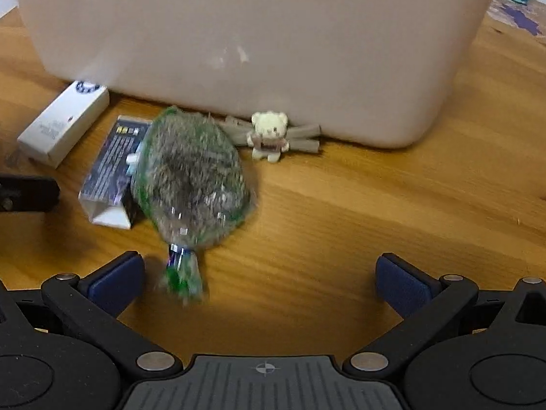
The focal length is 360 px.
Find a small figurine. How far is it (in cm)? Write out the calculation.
Position in the image: (268, 135)
Endpoints: (268, 111), (273, 163)
Span in the image = sqrt((273 - 268)^2 + (163 - 111)^2) = 52 px
True span: about 2.7 cm
Depth = focal length * true span / span in the image = 360 * 2.7 / 52 = 18.7 cm
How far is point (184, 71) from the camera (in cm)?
18.1
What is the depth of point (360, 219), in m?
0.17
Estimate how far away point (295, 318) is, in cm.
14.2
